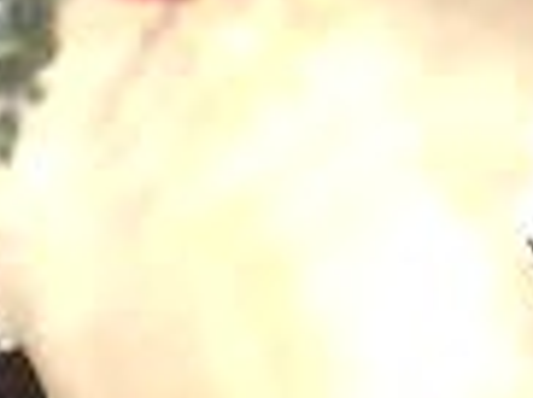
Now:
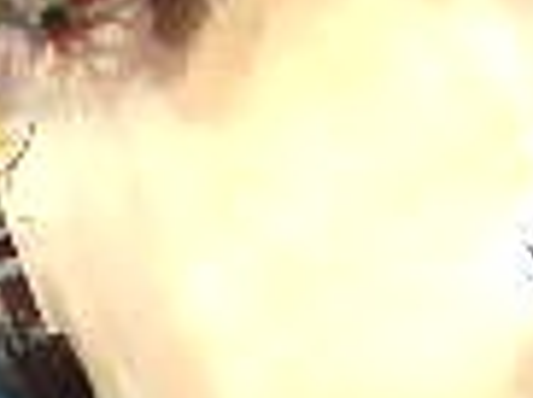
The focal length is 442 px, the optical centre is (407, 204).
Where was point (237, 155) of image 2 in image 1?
[379, 167]
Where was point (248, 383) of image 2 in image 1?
out of view
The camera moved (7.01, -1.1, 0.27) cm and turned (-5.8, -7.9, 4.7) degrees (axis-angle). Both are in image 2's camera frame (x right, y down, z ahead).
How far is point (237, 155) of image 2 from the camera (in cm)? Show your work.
Match in image 1: (379, 167)
Lens distortion: too large to triangulate
Depth ≈ 15.1 cm
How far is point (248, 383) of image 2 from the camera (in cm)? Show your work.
Match in image 1: out of view, so can't triangulate
Depth ≈ 19.7 cm
